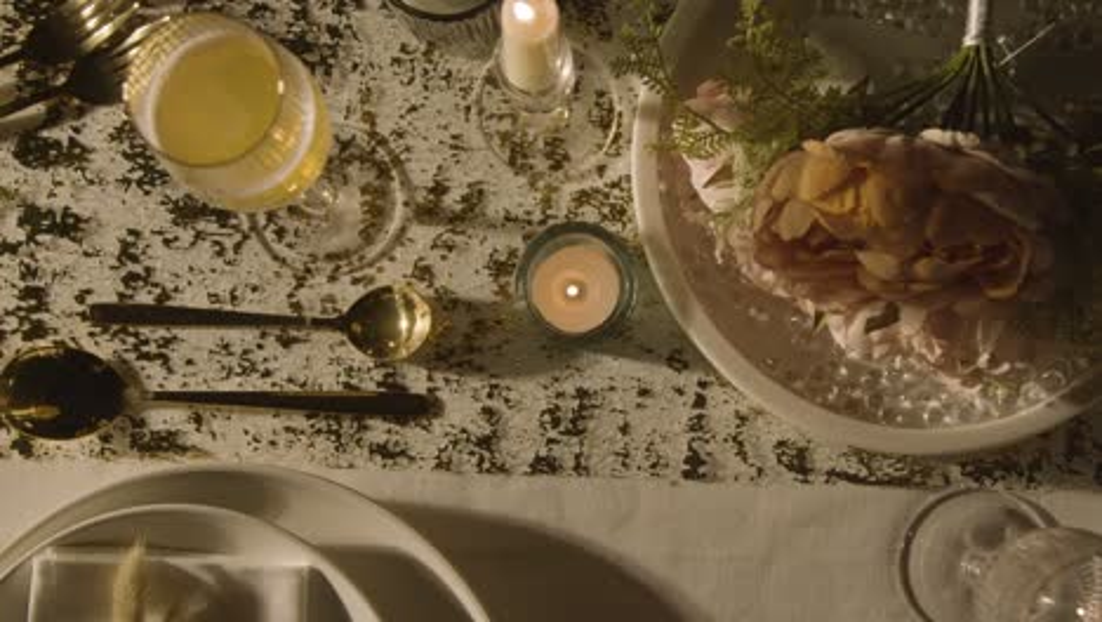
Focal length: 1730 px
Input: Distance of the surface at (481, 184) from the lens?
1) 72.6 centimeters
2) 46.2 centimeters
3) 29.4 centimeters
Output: 1
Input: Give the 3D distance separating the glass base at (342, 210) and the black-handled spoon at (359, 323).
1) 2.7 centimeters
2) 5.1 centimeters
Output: 2
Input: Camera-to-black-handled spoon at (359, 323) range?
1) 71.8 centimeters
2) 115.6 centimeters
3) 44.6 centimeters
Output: 1
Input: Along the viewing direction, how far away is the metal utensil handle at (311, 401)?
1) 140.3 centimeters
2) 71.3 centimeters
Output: 2
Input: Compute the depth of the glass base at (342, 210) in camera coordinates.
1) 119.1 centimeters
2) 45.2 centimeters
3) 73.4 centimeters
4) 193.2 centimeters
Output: 3
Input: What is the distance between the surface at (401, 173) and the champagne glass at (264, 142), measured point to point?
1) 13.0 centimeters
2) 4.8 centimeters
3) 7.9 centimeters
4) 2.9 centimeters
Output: 3
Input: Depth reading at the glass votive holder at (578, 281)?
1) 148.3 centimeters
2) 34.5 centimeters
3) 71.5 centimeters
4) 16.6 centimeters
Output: 3
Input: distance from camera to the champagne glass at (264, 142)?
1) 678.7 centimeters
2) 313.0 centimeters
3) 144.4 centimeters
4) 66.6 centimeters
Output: 4
